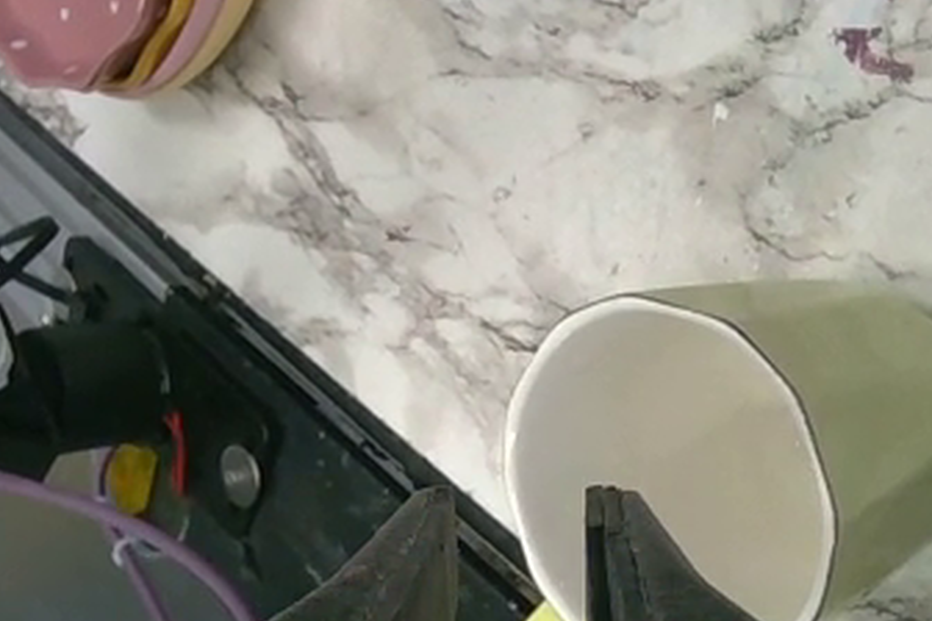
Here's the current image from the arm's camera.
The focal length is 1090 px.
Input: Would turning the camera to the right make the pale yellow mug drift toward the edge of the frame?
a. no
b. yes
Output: a
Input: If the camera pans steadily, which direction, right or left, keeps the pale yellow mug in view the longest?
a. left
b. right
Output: b
